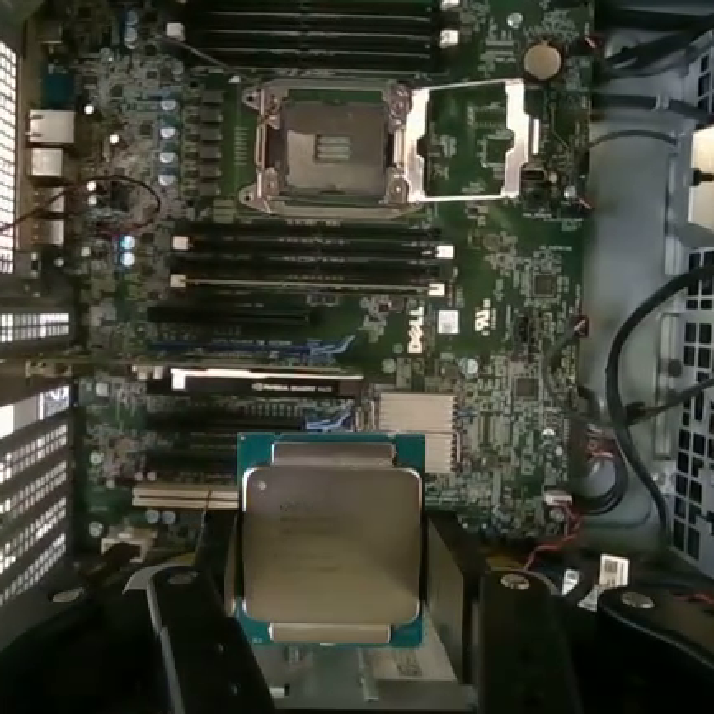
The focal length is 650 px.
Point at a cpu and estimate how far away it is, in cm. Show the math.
Location: (330, 546)
Edge pixels: (328, 436), (328, 643)
Apparent span = 643 − 436 = 207 px
Actual span ≈ 5.0 cm
Depth = focal length × actual span ÷ apparent span = 650 × 5.0 ÷ 207 = 15.7 cm
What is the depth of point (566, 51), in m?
0.36
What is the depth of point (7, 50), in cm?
31.8
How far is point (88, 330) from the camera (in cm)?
37.2
